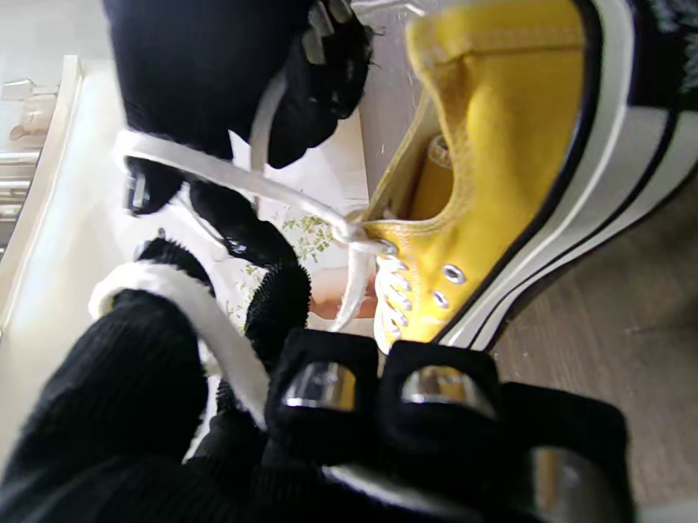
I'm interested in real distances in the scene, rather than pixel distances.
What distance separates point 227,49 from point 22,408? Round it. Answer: Approx. 0.56 meters
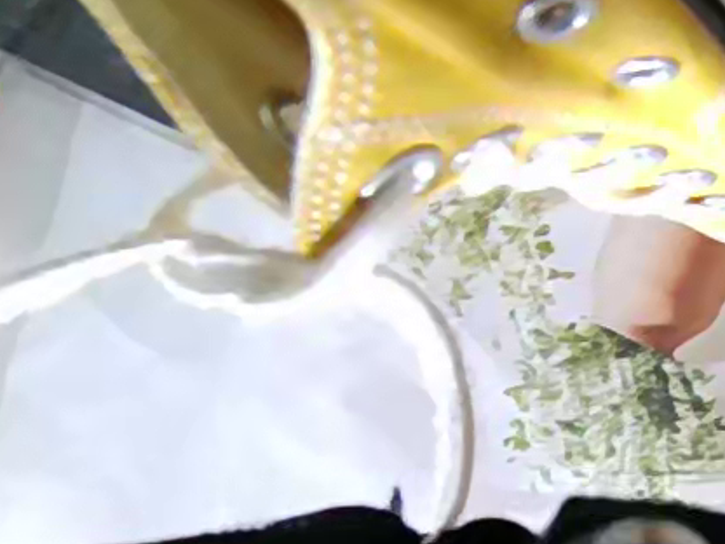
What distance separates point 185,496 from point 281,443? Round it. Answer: Approx. 0.10 meters
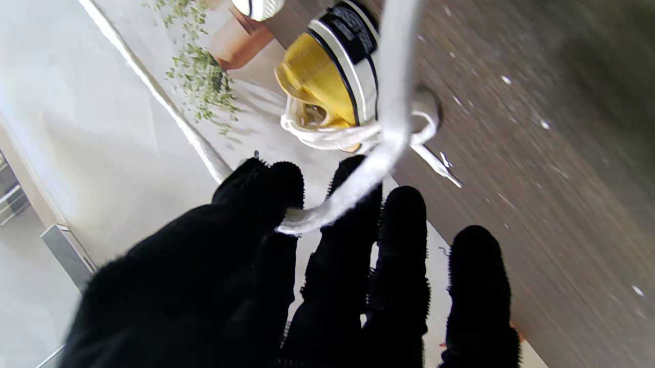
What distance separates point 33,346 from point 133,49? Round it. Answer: Approx. 0.62 meters
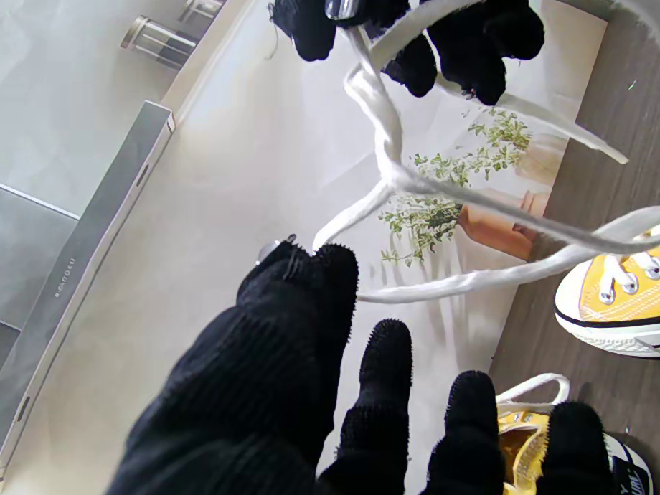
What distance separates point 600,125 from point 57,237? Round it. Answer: Approx. 0.70 meters
